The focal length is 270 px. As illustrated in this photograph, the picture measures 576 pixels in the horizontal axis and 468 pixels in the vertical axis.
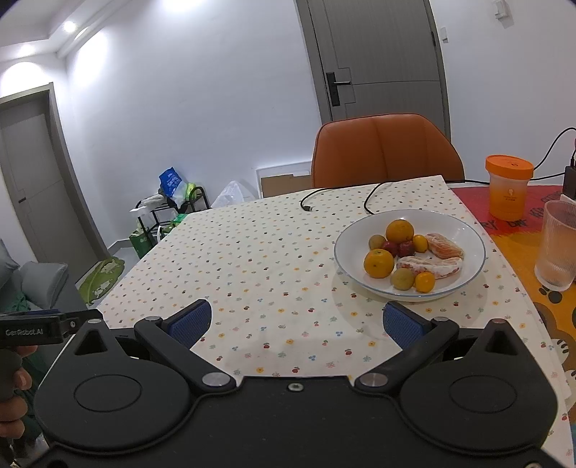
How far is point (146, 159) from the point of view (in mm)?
1976

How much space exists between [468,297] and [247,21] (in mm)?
1964

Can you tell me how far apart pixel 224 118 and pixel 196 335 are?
6.312 ft

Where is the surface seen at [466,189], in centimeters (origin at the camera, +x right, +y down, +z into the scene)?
(40.1, -11.4, 53.4)

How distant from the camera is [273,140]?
1789 mm

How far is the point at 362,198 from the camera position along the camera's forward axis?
0.588 metres

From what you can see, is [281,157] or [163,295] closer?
[163,295]

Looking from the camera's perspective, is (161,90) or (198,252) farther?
(161,90)

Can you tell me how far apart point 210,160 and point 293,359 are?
6.308 ft

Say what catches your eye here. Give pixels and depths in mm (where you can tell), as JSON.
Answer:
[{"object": "black cable", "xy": [308, 196]}, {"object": "orange-lidded cup", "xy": [508, 187], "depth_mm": 361}, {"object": "white bowl", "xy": [464, 230], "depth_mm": 337}, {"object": "ribbed clear glass", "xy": [558, 245]}, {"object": "orange chair", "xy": [387, 155], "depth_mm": 761}]

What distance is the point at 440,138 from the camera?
2.270 feet

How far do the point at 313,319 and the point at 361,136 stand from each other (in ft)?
2.018

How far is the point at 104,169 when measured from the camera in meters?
2.076

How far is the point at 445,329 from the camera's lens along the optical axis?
7.7 cm

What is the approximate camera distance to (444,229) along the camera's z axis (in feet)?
1.207

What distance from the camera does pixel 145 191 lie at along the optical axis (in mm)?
2135

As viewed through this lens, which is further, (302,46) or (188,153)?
(188,153)

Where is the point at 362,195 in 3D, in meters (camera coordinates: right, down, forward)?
(0.152, -0.098, 0.599)
